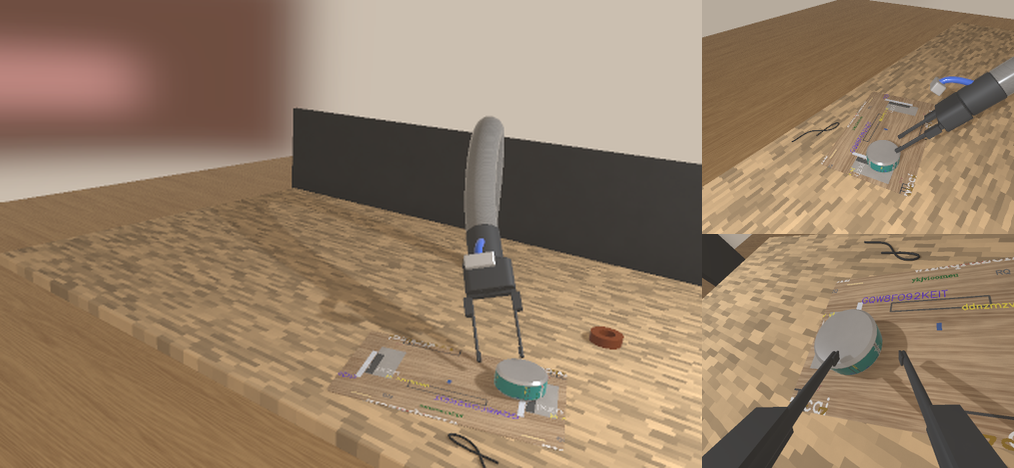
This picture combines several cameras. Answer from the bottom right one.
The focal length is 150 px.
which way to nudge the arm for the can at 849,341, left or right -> I'm going with left.
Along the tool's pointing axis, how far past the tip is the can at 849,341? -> Around 0.6 in to go.
